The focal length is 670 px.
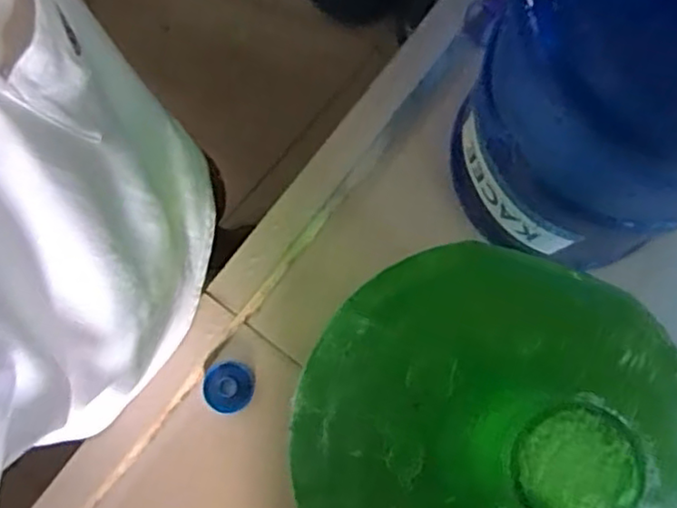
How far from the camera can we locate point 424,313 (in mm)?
399

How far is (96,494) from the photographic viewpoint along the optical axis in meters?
0.722

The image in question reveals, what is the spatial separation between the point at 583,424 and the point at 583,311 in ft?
0.425

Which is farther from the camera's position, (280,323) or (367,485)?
(280,323)

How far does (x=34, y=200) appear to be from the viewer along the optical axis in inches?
11.98

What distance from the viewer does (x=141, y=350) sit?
0.491 m

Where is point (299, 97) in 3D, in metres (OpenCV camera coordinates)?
(-0.088, -0.358, 1.536)

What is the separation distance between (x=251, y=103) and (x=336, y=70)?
0.210 meters

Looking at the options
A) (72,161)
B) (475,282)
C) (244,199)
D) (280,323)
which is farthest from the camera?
(244,199)

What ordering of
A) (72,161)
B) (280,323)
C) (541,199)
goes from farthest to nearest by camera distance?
(280,323) > (541,199) > (72,161)

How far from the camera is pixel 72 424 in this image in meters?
0.713

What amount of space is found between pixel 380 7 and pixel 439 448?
124.5 centimetres

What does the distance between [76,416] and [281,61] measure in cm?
107.0

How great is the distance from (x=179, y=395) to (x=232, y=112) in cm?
94.7

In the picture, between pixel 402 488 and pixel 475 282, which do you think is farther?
pixel 475 282

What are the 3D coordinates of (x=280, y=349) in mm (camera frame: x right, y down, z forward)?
(-66, 110, 774)

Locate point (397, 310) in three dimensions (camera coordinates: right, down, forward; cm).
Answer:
(3.6, 3.4, 40.5)

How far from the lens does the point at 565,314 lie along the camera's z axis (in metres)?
0.389

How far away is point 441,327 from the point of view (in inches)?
15.38

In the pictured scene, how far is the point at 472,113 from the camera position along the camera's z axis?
67.1 centimetres

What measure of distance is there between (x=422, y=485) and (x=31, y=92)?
269 millimetres

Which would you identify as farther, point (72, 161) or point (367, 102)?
point (367, 102)

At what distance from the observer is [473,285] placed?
410 mm
